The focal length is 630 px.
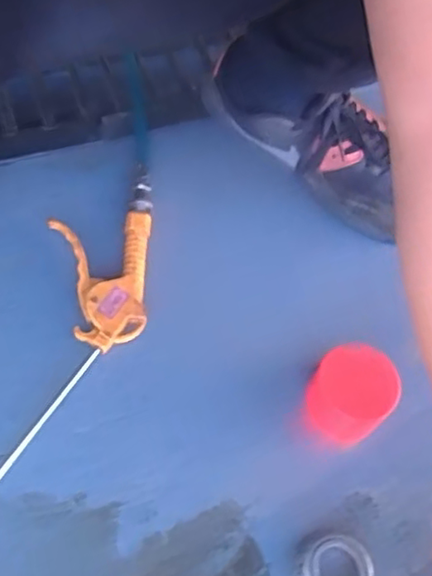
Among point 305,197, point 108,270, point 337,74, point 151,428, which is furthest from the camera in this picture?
point 305,197

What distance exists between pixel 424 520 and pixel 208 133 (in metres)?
0.417

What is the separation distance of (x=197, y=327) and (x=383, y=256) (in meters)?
0.191

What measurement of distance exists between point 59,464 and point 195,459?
0.107 m

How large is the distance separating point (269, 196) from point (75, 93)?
0.816ft

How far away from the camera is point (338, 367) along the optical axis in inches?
20.30

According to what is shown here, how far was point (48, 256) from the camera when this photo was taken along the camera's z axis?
1.952ft

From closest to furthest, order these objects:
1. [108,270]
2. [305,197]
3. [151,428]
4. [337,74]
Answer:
1. [337,74]
2. [151,428]
3. [108,270]
4. [305,197]

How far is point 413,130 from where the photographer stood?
31.1cm

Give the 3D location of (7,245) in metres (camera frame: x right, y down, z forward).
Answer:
(-0.199, -0.041, 0.596)

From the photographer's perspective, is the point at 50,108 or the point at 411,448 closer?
the point at 411,448

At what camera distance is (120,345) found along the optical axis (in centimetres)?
56.1

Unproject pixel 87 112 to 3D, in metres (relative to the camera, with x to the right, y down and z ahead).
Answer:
(-0.142, -0.194, 0.680)

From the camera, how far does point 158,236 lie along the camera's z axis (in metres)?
0.626

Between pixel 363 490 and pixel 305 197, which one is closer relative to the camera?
pixel 363 490

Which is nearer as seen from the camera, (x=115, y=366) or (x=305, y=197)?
(x=115, y=366)

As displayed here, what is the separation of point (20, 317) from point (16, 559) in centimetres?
19.2

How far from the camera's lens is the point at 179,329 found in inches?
23.21

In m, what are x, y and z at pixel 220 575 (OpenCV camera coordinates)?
(0.003, 0.207, 0.480)

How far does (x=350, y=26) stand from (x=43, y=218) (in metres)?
0.341

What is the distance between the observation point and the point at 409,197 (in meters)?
0.338

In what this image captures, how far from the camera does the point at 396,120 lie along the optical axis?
1.052 ft

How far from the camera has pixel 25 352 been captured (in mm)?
542
